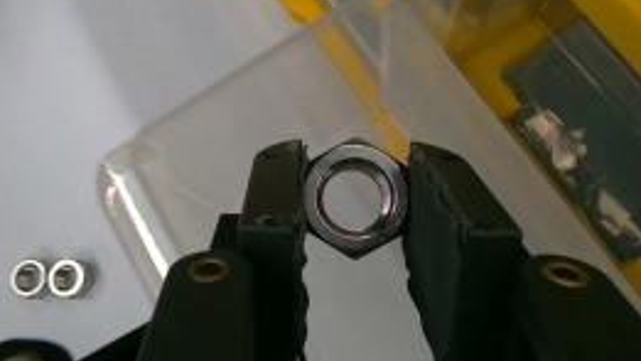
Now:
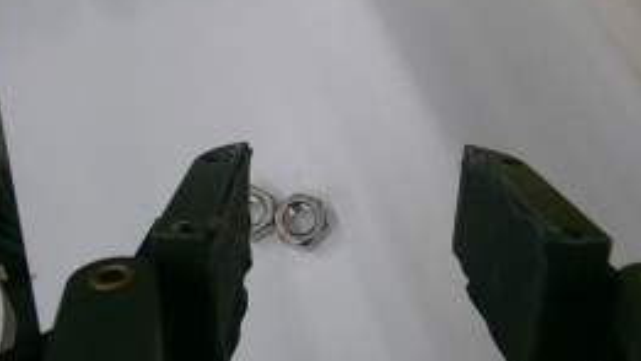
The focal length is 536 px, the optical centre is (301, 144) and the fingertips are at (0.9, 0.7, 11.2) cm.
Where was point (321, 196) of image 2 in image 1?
[86, 254]
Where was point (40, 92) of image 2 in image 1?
out of view
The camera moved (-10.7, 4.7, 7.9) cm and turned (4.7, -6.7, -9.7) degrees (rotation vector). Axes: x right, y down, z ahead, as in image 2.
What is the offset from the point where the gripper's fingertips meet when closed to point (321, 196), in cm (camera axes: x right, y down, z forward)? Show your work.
Same point in image 1: (86, 254)
Lens distortion: small
Without the rotation = (86, 254) rotated by (-4.7, 6.7, 9.7) degrees = (134, 263)
Shift in x = 134 - 321 = -187 px
Pixels from centre = 134 - 301 = -167 px
Depth = (focal length · move right - pixels from centre · move ahead) / shift = (536 · (-10.7) - (-167) · 7.9) / (-187) = (-5735.2 - (-1319.3)) / (-187) = -4415.9 / (-187) = 23.6 cm
Right of the camera = (x - centre x) · depth / focal length = (321 - 301) · 23.6 / 536 = 0.9 cm
Down from the camera = (y - centre y) · depth / focal length = (196 - 144) · 23.6 / 536 = 2.3 cm
From the fingertips = (right, down, depth) - fingertips = (0.9, 2.3, 23.6) - (0.9, 0.7, 11.2) = (0.0, 1.6, 12.4) cm
Between the fingers? no
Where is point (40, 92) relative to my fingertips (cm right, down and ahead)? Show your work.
Same point in image 1: out of view, so can't triangulate
Estimated depth ≈ 28.4 cm
Right of the camera = (x - centre x) · depth / focal length = (40 - 301) · 28.4 / 536 = -13.8 cm
Down from the camera = (y - centre y) · depth / focal length = (92 - 144) · 28.4 / 536 = -2.8 cm
From the fingertips = (right, down, depth) - fingertips = (-13.8, -2.8, 28.4) - (0.9, 0.7, 11.2) = (-14.7, -3.5, 17.2) cm
Between the fingers? no
